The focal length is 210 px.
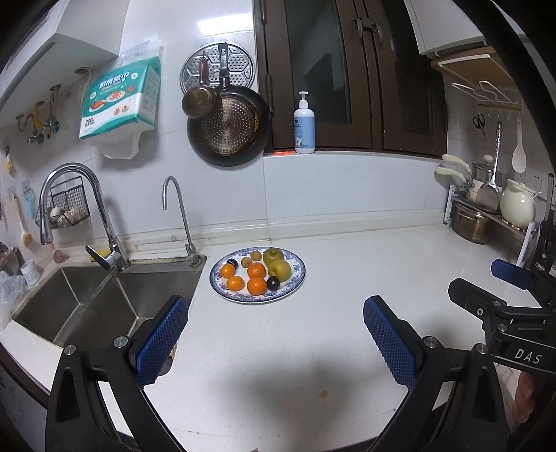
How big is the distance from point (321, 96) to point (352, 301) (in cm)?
60.2

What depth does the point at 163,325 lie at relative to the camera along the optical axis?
0.261 ft

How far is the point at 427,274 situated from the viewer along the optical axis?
17.06 inches

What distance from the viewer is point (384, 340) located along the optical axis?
0.079 m

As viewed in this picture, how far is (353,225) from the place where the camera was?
2.179 ft

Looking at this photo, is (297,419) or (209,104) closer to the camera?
(297,419)

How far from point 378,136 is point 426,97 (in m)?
0.324

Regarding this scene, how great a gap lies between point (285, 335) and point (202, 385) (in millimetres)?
161

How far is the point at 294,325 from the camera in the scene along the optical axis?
0.352 m

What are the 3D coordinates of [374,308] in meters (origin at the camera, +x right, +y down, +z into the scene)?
(0.049, 0.036, 0.094)

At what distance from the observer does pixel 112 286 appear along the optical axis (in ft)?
1.612

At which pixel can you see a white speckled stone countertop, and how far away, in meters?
(348, 278), 0.459 meters

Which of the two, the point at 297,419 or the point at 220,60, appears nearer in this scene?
the point at 297,419

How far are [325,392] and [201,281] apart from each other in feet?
1.209

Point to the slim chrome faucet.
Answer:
[181, 216]

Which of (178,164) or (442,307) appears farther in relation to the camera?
(178,164)

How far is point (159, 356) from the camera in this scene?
7.1 cm

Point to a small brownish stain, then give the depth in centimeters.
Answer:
(323, 394), 22.8 centimeters

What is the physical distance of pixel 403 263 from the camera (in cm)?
48.8

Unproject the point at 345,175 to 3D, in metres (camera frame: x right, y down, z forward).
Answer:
(0.211, -0.184, 0.607)

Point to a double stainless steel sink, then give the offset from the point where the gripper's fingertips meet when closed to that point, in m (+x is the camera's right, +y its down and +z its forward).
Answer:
(104,299), offset (-0.473, 0.141, 0.302)
